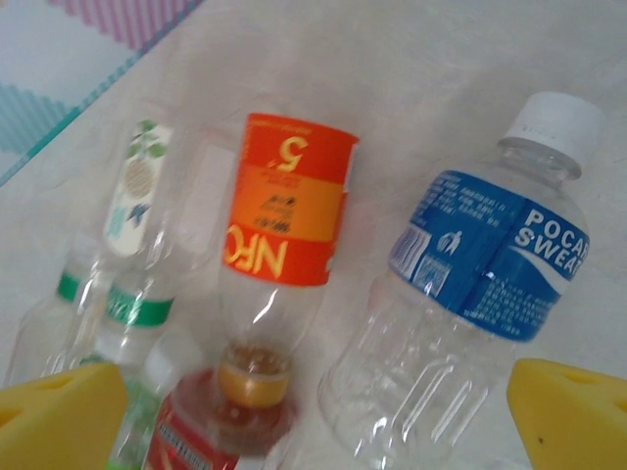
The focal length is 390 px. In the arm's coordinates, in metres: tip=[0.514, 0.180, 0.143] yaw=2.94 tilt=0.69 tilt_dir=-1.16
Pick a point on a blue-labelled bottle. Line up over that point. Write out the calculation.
Blue-labelled bottle: at (493, 245)
Going straight down, the gripper lands at: (397, 331)
Gap right in the image ≈ 0.040 m
Gap up in the image ≈ 0.035 m
Image right, in the arm's axes = (cos(yaw), sin(yaw)) = (cos(2.94), sin(2.94)) = (-0.980, 0.200)
Image up, in the arm's axes = (-sin(yaw), cos(yaw)) = (-0.200, -0.980)
Move = gap right · image right + gap up · image up = 0.040 · (-0.980, 0.200) + 0.035 · (-0.200, -0.980) = (-0.046, -0.026) m
New position = tip + move = (0.514, 0.180) + (-0.046, -0.026) = (0.468, 0.154) m
Length of the move = √((-0.046)² + (-0.026)²) = 0.053 m
Already lined up (within 0.02 m)? 0.053 ≥ 0.02, so no
